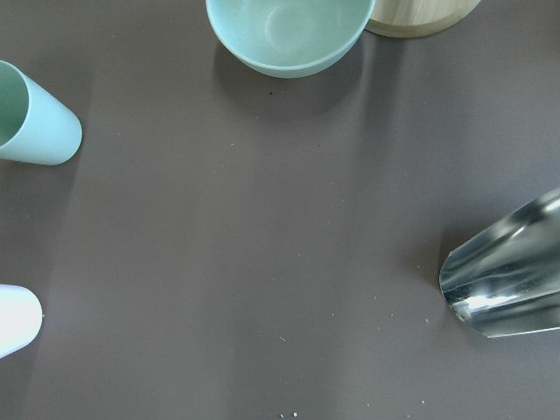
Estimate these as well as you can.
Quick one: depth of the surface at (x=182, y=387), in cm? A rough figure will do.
35 centimeters

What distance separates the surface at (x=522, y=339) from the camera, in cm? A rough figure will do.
32 centimeters

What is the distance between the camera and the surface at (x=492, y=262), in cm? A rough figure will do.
31 centimeters

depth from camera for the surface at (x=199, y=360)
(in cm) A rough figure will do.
35 centimeters

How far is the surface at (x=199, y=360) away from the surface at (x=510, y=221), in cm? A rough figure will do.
28 centimeters

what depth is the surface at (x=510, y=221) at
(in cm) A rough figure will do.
31 centimeters

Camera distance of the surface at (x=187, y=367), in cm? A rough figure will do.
35 centimeters

